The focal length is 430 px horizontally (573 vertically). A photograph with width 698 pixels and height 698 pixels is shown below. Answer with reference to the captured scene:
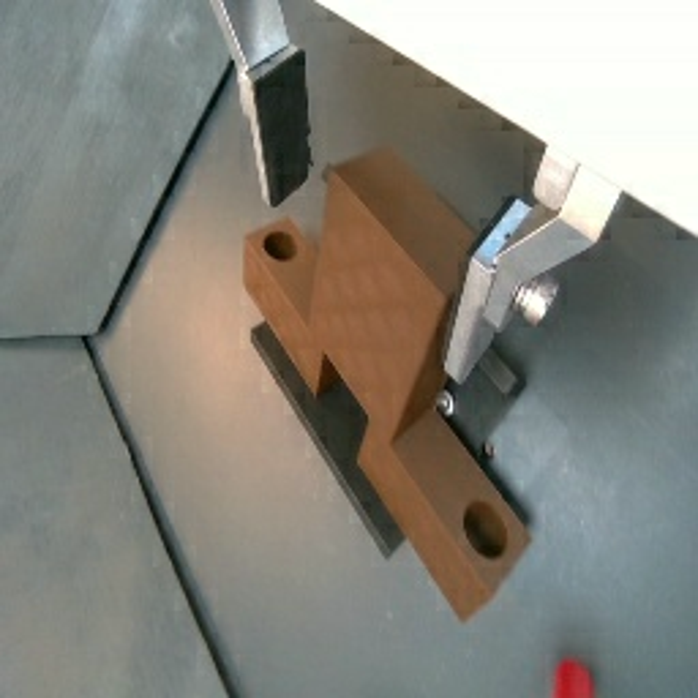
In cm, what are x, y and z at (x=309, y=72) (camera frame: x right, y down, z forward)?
(-2.2, -14.0, 28.6)

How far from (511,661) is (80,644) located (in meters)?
0.263

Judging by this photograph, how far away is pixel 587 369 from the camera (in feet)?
0.645

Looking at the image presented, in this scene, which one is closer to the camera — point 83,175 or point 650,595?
point 650,595

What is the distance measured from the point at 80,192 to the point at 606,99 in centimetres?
36.9

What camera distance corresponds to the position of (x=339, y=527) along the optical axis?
25.1cm

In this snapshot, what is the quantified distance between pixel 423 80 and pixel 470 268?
0.556 ft

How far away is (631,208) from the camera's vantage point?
0.193 m

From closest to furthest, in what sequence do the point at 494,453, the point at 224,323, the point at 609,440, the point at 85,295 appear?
the point at 609,440 < the point at 494,453 < the point at 224,323 < the point at 85,295

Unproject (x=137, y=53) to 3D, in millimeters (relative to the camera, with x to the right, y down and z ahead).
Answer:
(-148, -161, 305)

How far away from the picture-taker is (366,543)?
24.2 centimetres

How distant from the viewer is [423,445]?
0.625 feet

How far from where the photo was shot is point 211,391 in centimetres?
30.7

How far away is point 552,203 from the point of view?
0.093 m

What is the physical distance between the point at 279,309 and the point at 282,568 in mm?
126

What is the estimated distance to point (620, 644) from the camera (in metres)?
0.183

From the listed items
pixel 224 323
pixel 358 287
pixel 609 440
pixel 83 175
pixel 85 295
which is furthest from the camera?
pixel 85 295

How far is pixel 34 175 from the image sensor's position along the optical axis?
32.4 cm

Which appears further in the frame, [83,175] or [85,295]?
[85,295]

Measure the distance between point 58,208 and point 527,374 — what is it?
352 millimetres

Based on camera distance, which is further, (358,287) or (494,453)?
(494,453)

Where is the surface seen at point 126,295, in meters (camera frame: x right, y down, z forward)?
(-0.183, -0.034, 0.361)

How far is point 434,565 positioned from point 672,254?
146mm
